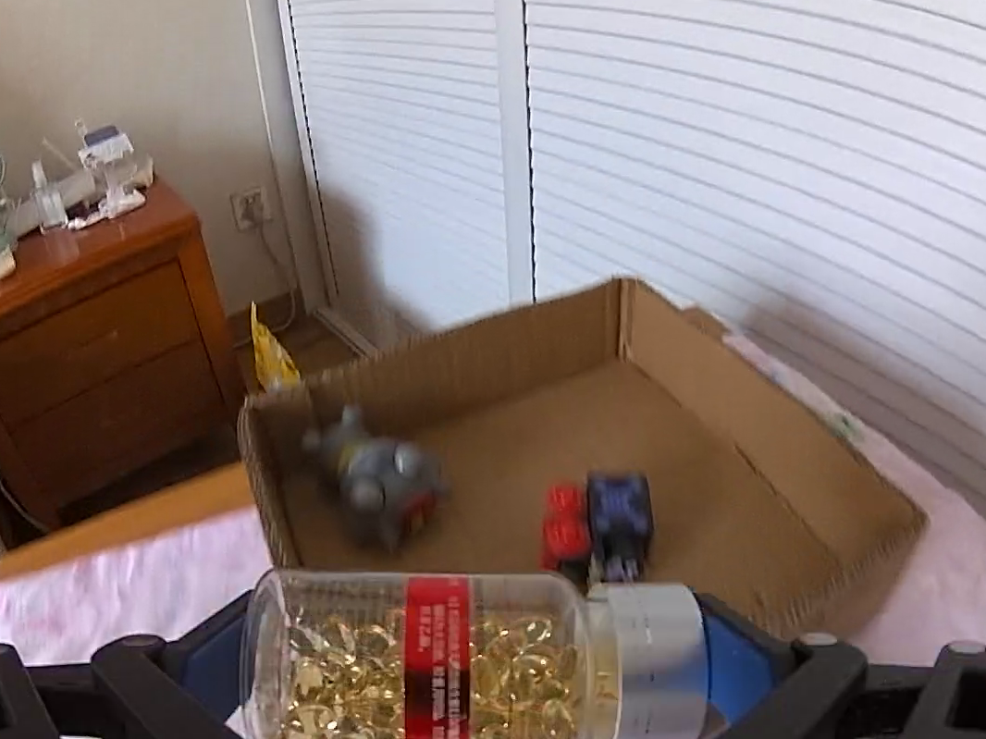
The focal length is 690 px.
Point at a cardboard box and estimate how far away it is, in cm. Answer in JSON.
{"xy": [774, 519], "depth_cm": 33.6}
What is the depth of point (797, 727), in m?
0.069
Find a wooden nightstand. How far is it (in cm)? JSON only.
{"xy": [96, 361], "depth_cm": 97.8}
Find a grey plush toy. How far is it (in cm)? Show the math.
Position in the image: (388, 486)
Edges: (340, 499), (417, 446)
Size in pixels = sqrt((417 - 340)^2 + (499 - 446)^2) = 93 px
True size ≈ 4.7 cm
Distance from the camera = focal length * true size / size in pixels = 690 * 4.7 / 93 = 34.9 cm
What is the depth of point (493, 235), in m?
0.928
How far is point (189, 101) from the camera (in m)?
1.194
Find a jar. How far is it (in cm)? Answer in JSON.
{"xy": [384, 678], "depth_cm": 11.2}
